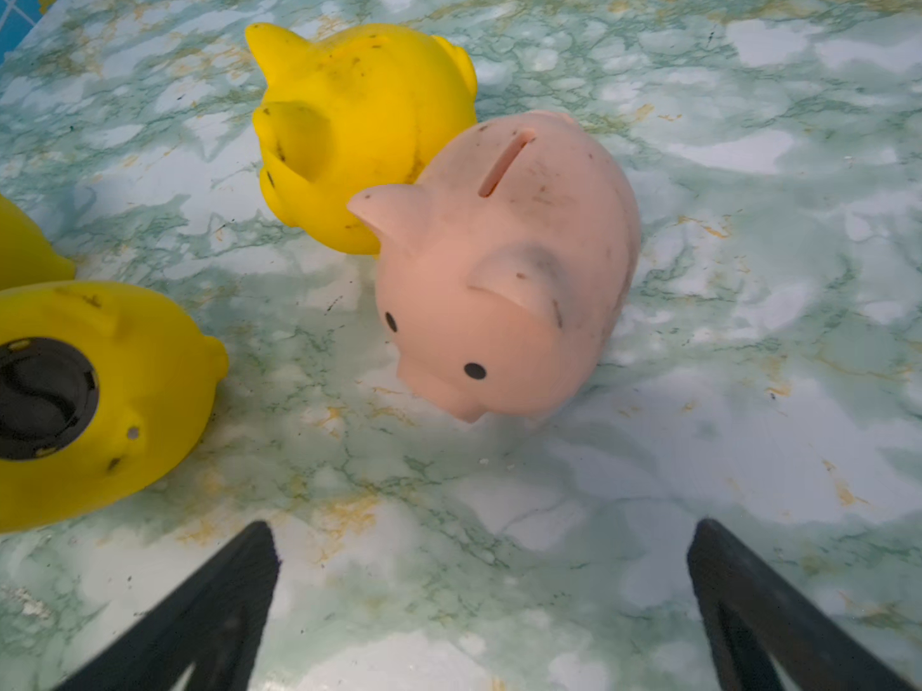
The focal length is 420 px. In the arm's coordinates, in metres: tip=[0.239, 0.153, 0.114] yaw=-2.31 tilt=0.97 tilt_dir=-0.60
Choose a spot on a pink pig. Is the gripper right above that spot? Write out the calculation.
Pink pig: pixel (509, 238)
Spot straight below the gripper: (520, 547)
Gap right in the picture ≈ 0.010 m (measured in the arm's xy plane; from this camera angle, the point appears left of the landing spot)
Gap up in the picture ≈ 0.080 m
Picture right, in the arm's axes = (cos(yaw), sin(yaw)) = (cos(-2.31), sin(-2.31)) = (-0.674, -0.739)
Picture up, in the arm's axes = (-sin(yaw), cos(yaw)) = (0.739, -0.674)
Move = gap right × picture right + gap up × picture up = 0.010 × (-0.674, -0.739) + 0.080 × (0.739, -0.674) = (0.052, -0.061) m
Goal = tip + move = (0.239, 0.153) + (0.052, -0.061) = (0.291, 0.092) m
Distance to move = √(0.052² + (-0.061)²) = 0.080 m
Lined up (within 0.02 m)? 0.080 ≥ 0.02, so no
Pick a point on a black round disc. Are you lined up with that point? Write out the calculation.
Black round disc: pixel (26, 393)
Spot straight below the gripper: (520, 547)
Gap right in the picture ≈ -0.180 m
Gap up in the picture ≈ 0.046 m
Picture right, in the arm's axes = (cos(yaw), sin(yaw)) = (cos(-2.31), sin(-2.31)) = (-0.674, -0.739)
Picture up, in the arm's axes = (-sin(yaw), cos(yaw)) = (0.739, -0.674)
Move = gap right × picture right + gap up × picture up = -0.180 × (-0.674, -0.739) + 0.046 × (0.739, -0.674) = (0.155, 0.102) m
Goal = tip + move = (0.239, 0.153) + (0.155, 0.102) = (0.394, 0.255) m
Distance to move = √(0.155² + 0.102²) = 0.186 m
Lined up (within 0.02 m)? 0.186 ≥ 0.02, so no
